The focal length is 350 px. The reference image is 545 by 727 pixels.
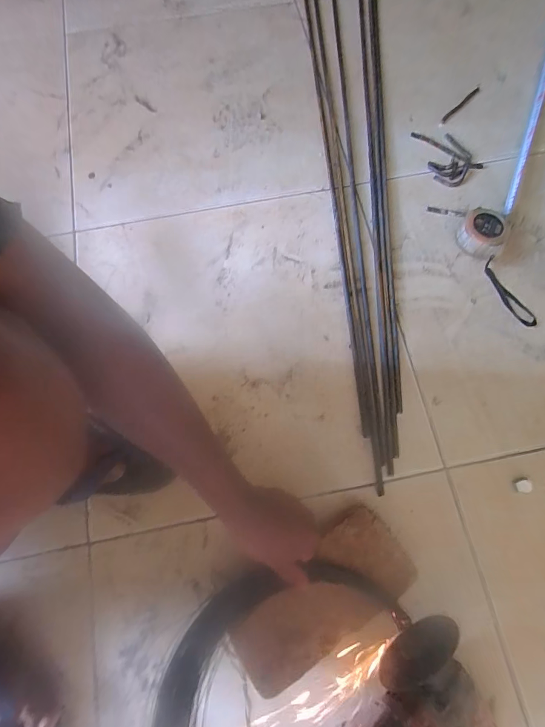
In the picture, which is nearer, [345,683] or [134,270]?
[345,683]

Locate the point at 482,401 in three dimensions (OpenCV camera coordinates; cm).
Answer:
(30.6, 5.5, 51.3)

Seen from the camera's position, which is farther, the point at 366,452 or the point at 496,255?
the point at 496,255

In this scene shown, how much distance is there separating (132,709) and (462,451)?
1.757 ft

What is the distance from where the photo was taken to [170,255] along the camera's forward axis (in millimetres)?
596

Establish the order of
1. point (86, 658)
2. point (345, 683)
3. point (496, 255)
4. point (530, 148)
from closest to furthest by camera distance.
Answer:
point (345, 683), point (86, 658), point (496, 255), point (530, 148)

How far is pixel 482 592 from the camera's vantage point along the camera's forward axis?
443 mm

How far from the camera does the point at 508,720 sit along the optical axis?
1.326 ft

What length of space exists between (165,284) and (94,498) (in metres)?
0.340

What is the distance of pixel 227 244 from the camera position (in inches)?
23.18

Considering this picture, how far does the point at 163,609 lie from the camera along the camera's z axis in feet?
1.495

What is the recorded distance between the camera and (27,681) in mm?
435

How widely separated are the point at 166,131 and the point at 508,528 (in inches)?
32.53

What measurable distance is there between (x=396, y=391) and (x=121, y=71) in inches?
31.57

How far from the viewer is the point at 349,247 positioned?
582 mm

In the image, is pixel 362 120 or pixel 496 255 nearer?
pixel 496 255

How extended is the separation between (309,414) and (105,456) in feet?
0.947

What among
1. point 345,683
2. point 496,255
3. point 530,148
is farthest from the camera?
point 530,148

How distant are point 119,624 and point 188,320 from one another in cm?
42.4

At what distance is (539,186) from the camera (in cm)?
59.9

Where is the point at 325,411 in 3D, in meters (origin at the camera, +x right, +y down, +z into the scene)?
(0.078, 0.071, 0.520)

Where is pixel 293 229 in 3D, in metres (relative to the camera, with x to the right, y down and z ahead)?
(0.035, -0.226, 0.593)

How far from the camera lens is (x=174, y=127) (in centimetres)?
63.7
